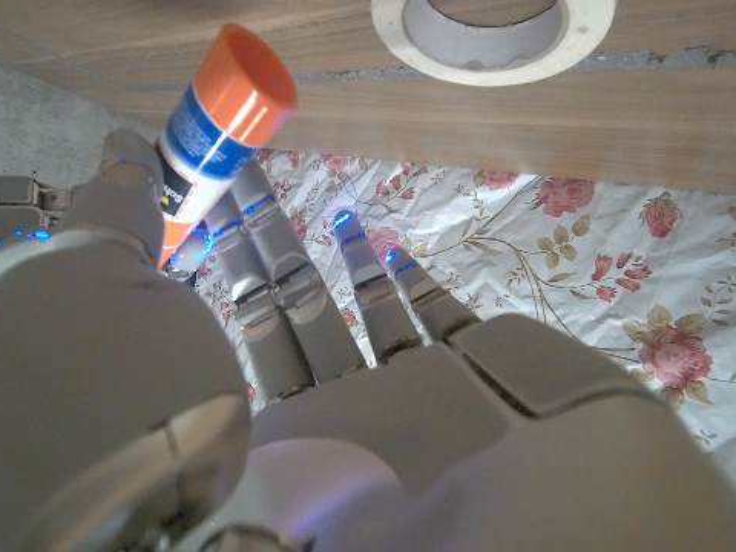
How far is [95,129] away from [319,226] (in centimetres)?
49.9

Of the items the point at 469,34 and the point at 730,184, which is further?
the point at 730,184

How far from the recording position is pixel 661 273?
0.413 meters

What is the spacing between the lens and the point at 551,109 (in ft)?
0.998

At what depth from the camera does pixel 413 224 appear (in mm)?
566

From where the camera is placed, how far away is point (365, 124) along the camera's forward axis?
0.438 meters

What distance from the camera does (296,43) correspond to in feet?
0.923

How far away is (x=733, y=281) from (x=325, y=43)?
0.454 meters

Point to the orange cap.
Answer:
[247, 77]

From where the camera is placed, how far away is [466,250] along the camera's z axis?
0.526 meters

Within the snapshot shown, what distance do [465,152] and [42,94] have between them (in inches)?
29.83

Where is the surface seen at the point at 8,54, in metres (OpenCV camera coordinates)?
(-0.540, -0.305, 0.475)

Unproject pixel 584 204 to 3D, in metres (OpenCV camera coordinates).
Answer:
(0.269, -0.082, 0.459)

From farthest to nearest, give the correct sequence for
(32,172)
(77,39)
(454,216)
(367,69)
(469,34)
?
(32,172), (454,216), (77,39), (367,69), (469,34)

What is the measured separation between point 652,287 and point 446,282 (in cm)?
23.2

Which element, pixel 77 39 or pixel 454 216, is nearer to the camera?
pixel 77 39

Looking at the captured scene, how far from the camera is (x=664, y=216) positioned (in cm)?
42.3

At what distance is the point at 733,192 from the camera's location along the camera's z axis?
1.287 feet
